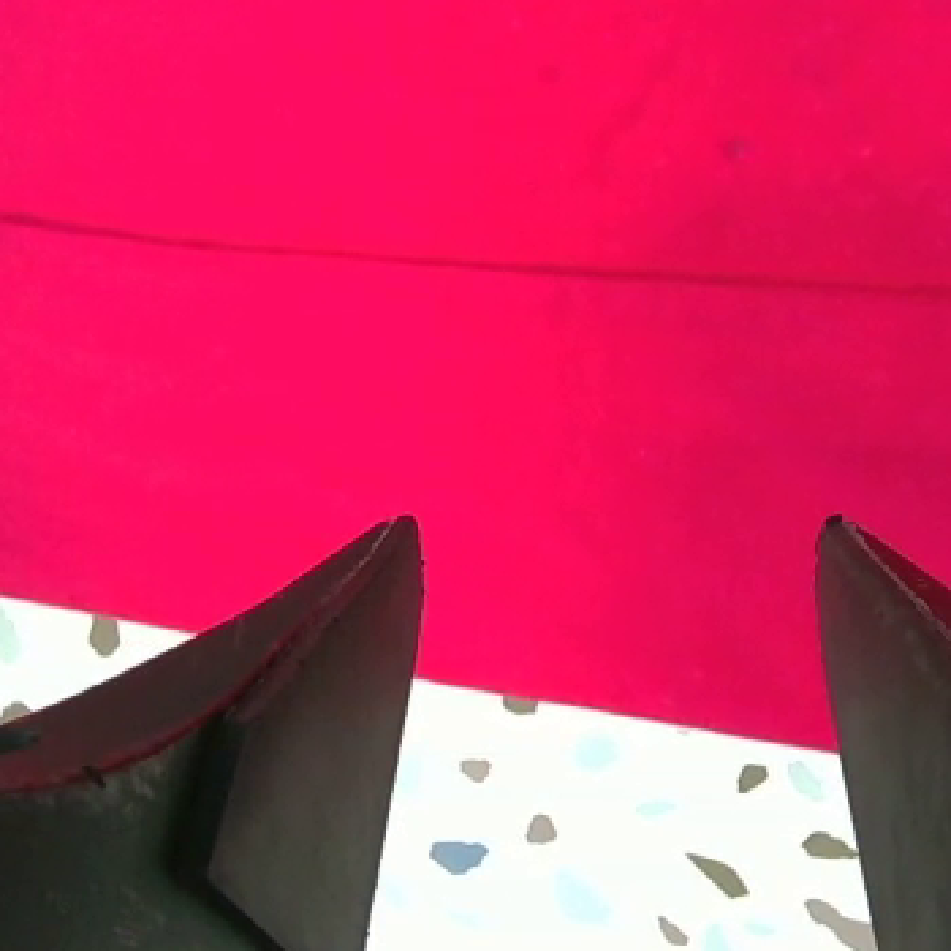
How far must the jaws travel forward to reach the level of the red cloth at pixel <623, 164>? 4.6 inches
